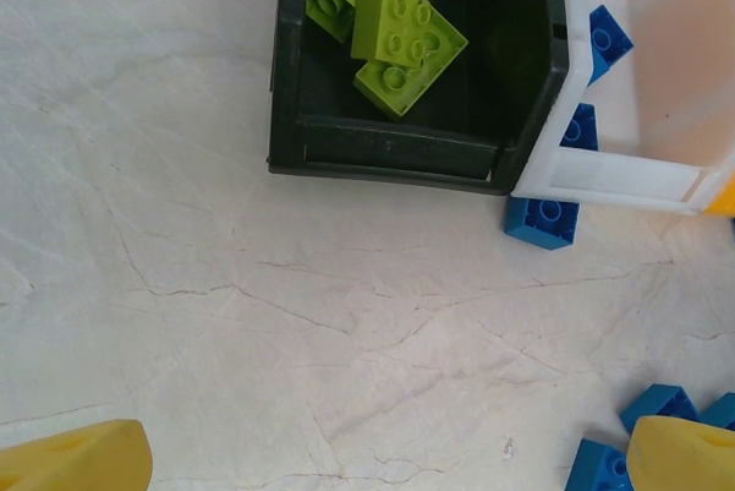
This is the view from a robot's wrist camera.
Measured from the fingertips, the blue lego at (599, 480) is 20 cm away.
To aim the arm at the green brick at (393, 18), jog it 0 cm to the right and 8 cm up.
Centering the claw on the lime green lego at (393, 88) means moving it 0 cm to the right and 4 cm up.
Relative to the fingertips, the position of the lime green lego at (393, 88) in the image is higher.
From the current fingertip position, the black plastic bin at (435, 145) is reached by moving 2 cm to the right, 2 cm up and 15 cm forward.
